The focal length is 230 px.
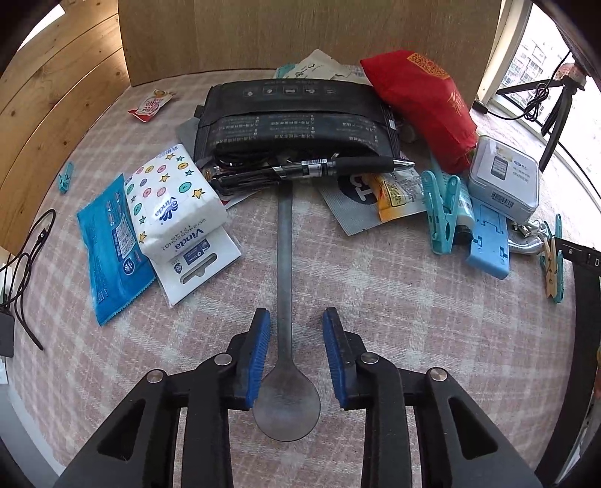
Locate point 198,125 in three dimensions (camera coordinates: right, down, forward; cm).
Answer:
(-7.3, -9.6, 14.1)

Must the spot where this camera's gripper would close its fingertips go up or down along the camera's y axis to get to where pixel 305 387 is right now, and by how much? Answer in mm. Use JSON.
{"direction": "down", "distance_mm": 36}

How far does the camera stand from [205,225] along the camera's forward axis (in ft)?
0.402

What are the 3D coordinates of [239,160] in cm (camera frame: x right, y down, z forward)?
(-3.9, -6.3, 14.3)

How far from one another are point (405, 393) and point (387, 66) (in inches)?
8.12

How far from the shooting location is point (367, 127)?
0.437 ft

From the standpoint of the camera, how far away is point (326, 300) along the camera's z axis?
13.0 cm

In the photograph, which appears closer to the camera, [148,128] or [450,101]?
[450,101]

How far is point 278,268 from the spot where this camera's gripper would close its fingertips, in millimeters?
29

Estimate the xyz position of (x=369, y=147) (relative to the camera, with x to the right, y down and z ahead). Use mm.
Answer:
(46, -69, 131)

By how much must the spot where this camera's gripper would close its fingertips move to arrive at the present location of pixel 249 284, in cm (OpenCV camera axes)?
(-2.7, -1.7, 0.3)

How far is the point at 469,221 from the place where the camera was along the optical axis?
12.5cm

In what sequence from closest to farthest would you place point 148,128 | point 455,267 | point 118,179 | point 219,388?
point 219,388
point 455,267
point 118,179
point 148,128

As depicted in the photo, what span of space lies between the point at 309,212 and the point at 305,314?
0.065 meters

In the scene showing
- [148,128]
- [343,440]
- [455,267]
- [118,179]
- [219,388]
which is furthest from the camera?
[148,128]

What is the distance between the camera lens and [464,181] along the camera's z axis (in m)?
0.145

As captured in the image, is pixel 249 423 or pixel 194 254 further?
pixel 194 254

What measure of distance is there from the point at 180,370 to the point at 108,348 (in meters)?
0.067

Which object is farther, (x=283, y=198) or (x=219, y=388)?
(x=283, y=198)

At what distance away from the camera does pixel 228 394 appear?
0.063 m

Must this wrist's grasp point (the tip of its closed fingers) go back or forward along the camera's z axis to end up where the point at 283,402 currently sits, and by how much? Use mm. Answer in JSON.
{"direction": "back", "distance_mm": 28}

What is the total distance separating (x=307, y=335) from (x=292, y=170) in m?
0.099

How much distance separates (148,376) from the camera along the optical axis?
0.061m

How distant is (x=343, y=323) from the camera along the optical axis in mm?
125

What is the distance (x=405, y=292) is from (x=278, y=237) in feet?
0.282

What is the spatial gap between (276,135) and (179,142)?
0.116 metres

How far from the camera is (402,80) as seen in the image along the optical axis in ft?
0.407
